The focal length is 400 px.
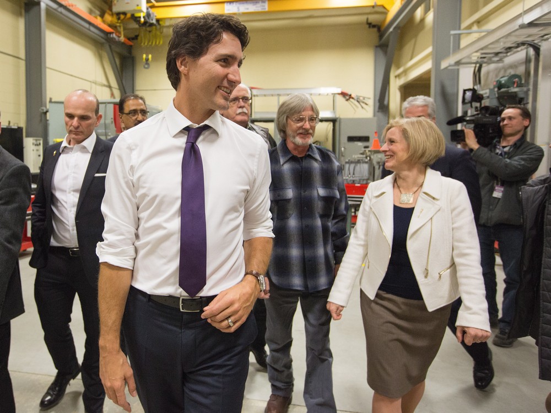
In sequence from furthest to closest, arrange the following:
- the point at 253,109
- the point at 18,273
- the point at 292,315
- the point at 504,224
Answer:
the point at 253,109, the point at 504,224, the point at 292,315, the point at 18,273

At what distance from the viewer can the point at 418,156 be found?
1.71 metres

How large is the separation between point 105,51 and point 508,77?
8264 millimetres

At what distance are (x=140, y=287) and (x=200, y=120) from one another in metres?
0.49

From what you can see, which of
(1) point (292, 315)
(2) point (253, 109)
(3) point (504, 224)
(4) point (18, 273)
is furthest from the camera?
(2) point (253, 109)

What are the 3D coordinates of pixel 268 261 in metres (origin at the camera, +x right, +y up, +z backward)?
(-0.02, -0.17, -1.27)

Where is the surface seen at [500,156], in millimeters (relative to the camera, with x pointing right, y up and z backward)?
(1746, 392, -3135)

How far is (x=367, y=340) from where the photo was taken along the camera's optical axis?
1.75 m

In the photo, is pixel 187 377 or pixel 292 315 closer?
pixel 187 377

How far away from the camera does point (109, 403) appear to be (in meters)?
2.20

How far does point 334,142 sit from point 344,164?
145 cm

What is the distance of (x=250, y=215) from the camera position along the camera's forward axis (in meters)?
1.27

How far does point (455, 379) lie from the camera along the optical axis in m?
2.50

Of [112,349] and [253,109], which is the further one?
[253,109]

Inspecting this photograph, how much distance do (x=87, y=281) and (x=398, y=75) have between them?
28.8 ft

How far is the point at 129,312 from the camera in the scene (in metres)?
1.14

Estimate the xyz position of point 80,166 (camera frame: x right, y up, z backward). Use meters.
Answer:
(-1.00, 0.20, -2.07)

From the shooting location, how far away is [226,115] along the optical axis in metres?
2.33

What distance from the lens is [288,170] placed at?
1960mm

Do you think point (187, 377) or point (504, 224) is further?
point (504, 224)

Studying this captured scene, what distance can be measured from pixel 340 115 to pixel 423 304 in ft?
27.1

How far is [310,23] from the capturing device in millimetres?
9258

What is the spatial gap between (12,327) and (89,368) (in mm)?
1640
